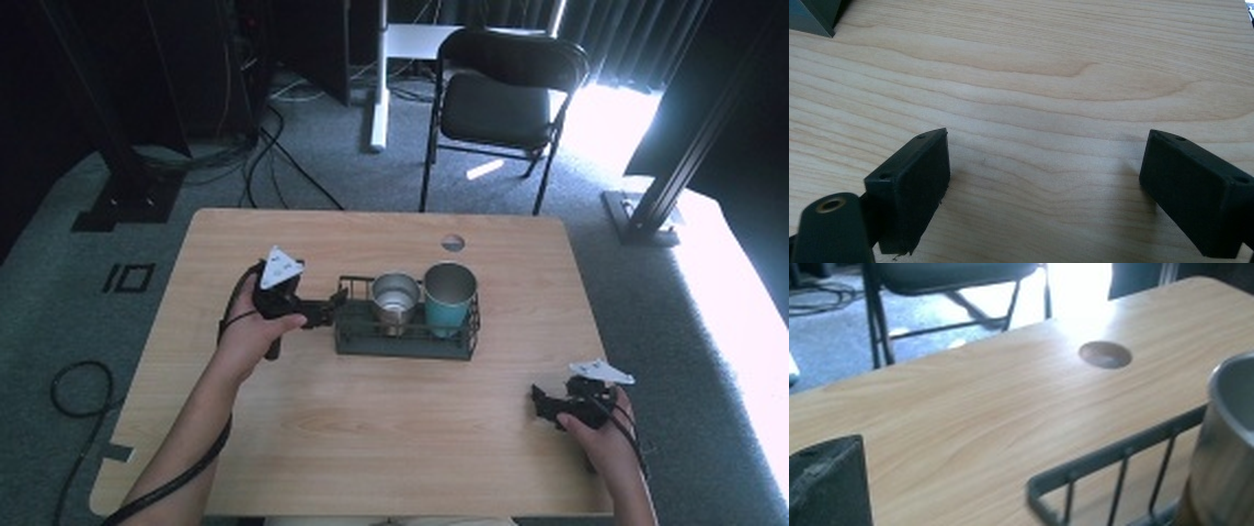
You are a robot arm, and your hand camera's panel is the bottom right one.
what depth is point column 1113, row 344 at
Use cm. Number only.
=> 45
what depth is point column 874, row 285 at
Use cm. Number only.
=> 104
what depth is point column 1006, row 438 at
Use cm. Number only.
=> 34
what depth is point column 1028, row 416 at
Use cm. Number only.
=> 36
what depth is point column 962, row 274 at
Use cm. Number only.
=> 105
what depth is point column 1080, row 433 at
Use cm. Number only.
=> 34
